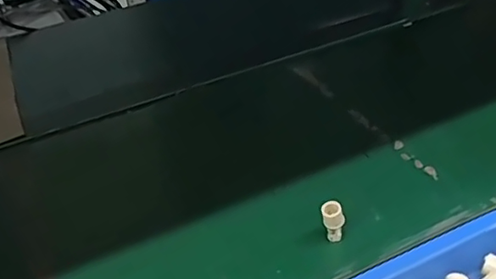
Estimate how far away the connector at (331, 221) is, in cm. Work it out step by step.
Edge pixels: (328, 200), (340, 241)
Physical size ~ 4.1 cm
Apparent size = sqrt((340 - 328)**2 + (241 - 200)**2) = 43 px
Focal length ~ 560 px
Depth = focal length * physical size / apparent size = 560 * 4.1 / 43 = 53.4 cm
